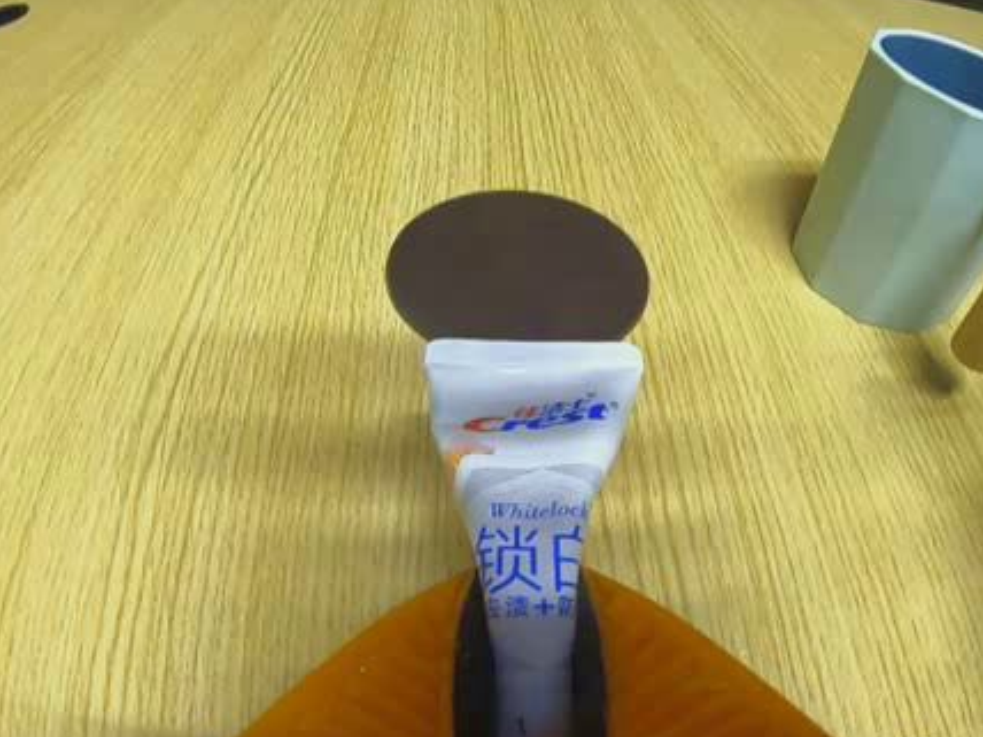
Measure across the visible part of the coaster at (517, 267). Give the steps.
Real span: about 10.3 cm
Edges: (386, 266), (646, 266)
Span in the image = 646 - 386 = 260 px
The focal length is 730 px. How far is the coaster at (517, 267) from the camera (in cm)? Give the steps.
Depth = focal length * real span / span in the image = 730 * 10.3 / 260 = 28.9 cm
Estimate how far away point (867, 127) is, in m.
0.243
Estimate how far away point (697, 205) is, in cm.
33.6
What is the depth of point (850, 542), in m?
0.201
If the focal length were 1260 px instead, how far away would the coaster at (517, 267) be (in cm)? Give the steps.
Depth = focal length * real span / span in the image = 1260 * 10.3 / 260 = 49.9 cm
